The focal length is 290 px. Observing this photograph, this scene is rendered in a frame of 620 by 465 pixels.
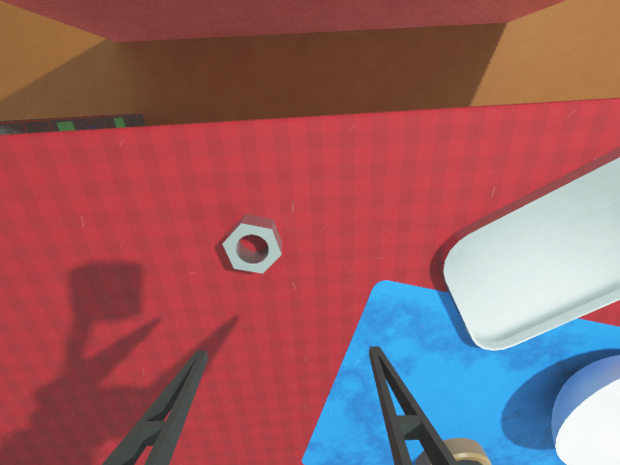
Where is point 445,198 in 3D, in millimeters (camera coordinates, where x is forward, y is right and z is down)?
(231, 108, -27)

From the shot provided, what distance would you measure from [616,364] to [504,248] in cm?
17.5

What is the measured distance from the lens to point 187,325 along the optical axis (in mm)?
266

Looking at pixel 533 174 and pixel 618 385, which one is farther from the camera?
pixel 618 385

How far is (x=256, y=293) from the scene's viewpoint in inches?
10.09

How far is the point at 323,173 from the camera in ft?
0.712

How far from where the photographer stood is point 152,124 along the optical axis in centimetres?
94.9

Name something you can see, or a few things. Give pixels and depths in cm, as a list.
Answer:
- nut (248, 256): 22.9 cm
- bowl (593, 419): 34.8 cm
- tray (539, 258): 25.6 cm

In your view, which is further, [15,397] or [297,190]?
[15,397]

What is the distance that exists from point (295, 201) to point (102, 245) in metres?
0.158

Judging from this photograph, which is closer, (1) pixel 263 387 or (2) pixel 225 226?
(2) pixel 225 226

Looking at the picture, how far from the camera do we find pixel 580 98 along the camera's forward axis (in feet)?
3.274

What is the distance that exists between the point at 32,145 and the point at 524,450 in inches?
24.23

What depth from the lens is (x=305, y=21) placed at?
2.481 ft

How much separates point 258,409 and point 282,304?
14.3cm

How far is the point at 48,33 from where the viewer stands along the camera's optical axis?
835mm

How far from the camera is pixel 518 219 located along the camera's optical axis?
23.9 cm

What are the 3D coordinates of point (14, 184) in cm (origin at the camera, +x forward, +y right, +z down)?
(20.6, -21.1, -3.4)
